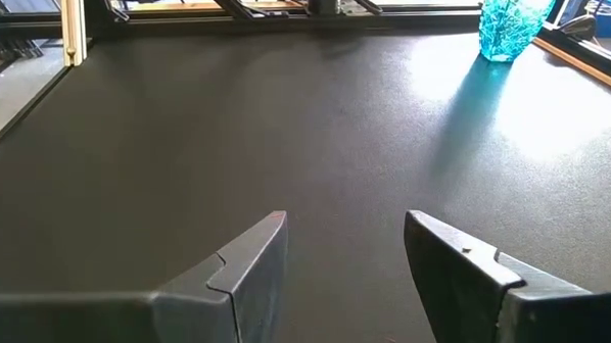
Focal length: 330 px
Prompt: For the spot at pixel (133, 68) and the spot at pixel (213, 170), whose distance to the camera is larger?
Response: the spot at pixel (133, 68)

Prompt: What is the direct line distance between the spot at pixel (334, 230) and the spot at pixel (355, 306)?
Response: roughly 6.1 cm

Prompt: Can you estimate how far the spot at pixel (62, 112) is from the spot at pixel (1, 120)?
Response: roughly 5.5 cm

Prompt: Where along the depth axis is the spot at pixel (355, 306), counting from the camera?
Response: roughly 20.7 cm

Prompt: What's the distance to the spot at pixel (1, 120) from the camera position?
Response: roughly 36.0 cm

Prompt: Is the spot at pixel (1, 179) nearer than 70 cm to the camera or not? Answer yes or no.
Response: yes

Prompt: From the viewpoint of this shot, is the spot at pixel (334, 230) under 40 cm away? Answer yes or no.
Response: yes

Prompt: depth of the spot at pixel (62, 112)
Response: roughly 37.4 cm

